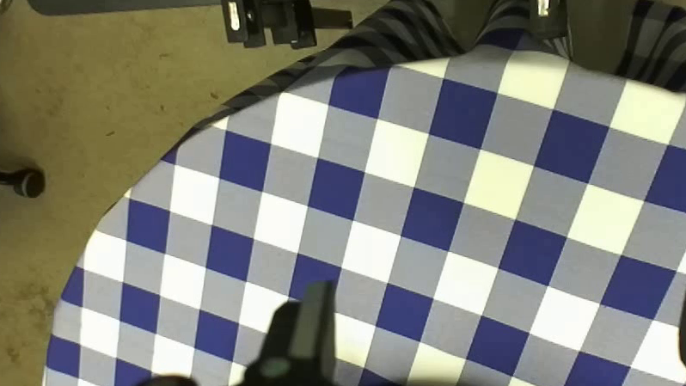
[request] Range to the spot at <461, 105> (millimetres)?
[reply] 462 millimetres.
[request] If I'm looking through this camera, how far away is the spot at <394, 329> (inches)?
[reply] 20.8 inches.
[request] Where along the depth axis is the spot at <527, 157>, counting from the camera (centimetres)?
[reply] 45.7 centimetres.
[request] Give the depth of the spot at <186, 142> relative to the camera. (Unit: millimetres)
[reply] 545 millimetres.
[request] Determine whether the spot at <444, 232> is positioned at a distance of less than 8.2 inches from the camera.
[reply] No.
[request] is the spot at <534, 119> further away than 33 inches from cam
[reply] No.
